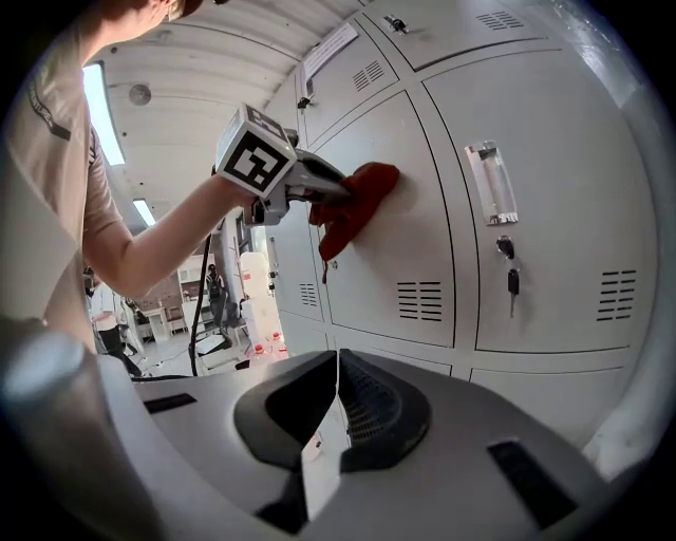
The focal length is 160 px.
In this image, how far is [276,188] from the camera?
0.171 m

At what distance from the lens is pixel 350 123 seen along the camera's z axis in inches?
9.89

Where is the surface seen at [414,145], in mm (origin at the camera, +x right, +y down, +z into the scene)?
(109, -182, 187)

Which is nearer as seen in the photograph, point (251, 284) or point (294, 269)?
point (294, 269)

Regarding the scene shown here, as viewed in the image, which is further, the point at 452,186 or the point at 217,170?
the point at 452,186

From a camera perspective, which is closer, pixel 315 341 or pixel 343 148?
pixel 343 148

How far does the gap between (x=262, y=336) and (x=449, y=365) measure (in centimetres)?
163.3

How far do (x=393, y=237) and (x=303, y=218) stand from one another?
0.804ft

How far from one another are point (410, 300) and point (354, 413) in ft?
0.617

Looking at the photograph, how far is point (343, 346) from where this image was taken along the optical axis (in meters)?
0.356

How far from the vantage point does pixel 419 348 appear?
0.753ft

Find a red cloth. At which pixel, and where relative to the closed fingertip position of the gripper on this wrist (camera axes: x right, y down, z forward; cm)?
(359, 197), offset (3.7, -16.7, 13.0)

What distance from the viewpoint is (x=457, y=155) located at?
0.502 ft

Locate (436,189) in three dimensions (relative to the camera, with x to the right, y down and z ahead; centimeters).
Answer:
(12.9, -10.7, 18.3)

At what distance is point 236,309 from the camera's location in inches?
105.84

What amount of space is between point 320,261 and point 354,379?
0.302 meters

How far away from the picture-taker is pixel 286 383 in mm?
65

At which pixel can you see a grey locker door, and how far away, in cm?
(396, 228), 23.3 cm

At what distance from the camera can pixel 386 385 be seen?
6.3 cm

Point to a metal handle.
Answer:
(491, 182)
